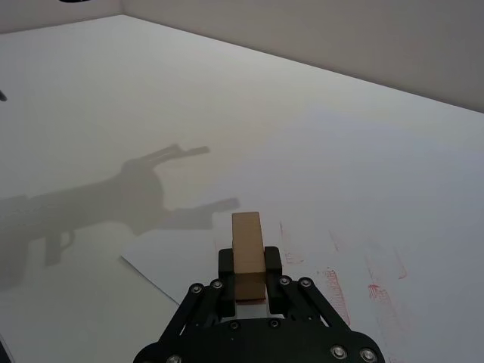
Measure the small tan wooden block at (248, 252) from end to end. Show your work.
True span ≈ 4.9 cm
Edges: (246, 213), (251, 299)
Apparent span = sqrt((251 - 246)^2 + (299 - 213)^2) = 86 px
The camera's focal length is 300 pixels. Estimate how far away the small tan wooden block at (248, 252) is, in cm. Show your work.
Depth = focal length * true span / apparent span = 300 * 4.9 / 86 = 17.1 cm
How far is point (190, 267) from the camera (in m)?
0.205
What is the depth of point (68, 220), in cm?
24.3
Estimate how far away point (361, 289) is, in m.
0.186
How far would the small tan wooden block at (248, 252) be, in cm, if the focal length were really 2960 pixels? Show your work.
Depth = focal length * true span / apparent span = 2960 * 4.9 / 86 = 168.7 cm
